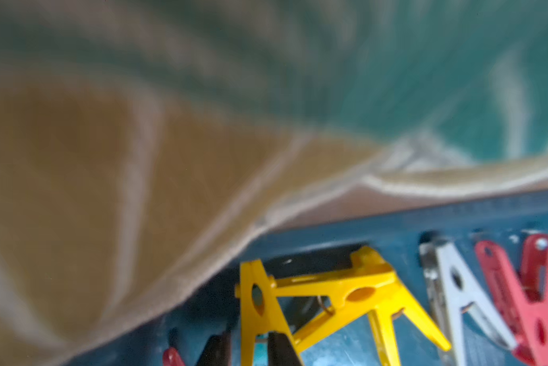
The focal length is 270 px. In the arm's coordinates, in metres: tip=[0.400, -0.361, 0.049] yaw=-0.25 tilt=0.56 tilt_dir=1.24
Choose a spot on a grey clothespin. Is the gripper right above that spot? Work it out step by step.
Grey clothespin: at (457, 296)
Going straight down, the gripper lands at: (243, 331)
Error right in the picture ≈ 0.100 m
Error up in the picture ≈ 0.010 m
Picture right, in the arm's axes = (cos(yaw), sin(yaw)) = (cos(-0.25), sin(-0.25)) = (0.969, -0.247)
Picture up, in the arm's axes = (-sin(yaw), cos(yaw)) = (0.247, 0.969)
Move = error right × picture right + error up × picture up = 0.100 × (0.969, -0.247) + 0.010 × (0.247, 0.969) = (0.099, -0.015) m
Goal = tip + move = (0.400, -0.361) + (0.099, -0.015) = (0.499, -0.376) m
Distance to move = √(0.099² + (-0.015)²) = 0.100 m
Lined up (within 0.02 m)? 0.100 ≥ 0.02, so no
